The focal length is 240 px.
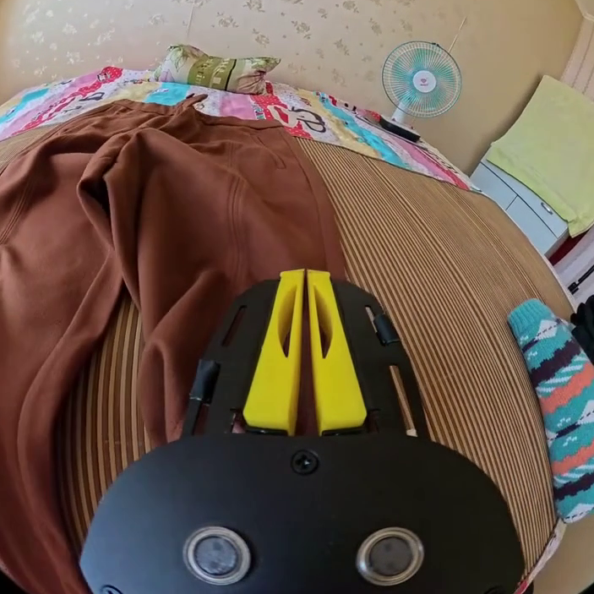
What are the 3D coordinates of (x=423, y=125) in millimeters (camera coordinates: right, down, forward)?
(726, -964, 1010)

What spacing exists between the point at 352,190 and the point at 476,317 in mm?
248

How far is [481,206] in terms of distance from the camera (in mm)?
534

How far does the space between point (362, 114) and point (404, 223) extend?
0.889m

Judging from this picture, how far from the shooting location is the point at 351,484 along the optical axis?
0.137ft

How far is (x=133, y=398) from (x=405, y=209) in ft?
1.346

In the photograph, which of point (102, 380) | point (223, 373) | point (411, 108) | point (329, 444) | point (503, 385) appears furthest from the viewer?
point (411, 108)

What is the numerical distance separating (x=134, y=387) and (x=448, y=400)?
233 millimetres

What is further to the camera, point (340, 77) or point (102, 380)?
point (340, 77)

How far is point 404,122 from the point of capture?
0.851m

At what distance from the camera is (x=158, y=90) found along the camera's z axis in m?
0.437

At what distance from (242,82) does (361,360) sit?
898 millimetres

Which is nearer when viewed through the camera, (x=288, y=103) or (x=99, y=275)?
(x=99, y=275)

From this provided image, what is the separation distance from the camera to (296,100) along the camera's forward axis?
0.647m

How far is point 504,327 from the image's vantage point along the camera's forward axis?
25.0 centimetres

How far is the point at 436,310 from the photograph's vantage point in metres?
0.227

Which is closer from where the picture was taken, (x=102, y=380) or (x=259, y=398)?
(x=259, y=398)

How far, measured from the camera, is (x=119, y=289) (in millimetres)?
143

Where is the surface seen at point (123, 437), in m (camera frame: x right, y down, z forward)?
(-0.097, 0.080, 0.099)

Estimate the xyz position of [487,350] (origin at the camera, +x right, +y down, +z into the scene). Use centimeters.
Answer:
(21.7, 6.5, 21.5)

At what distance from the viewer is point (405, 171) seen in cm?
49.0

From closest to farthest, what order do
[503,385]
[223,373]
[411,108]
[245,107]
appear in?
[223,373] → [503,385] → [245,107] → [411,108]

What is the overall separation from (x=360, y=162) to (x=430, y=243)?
9.19 inches
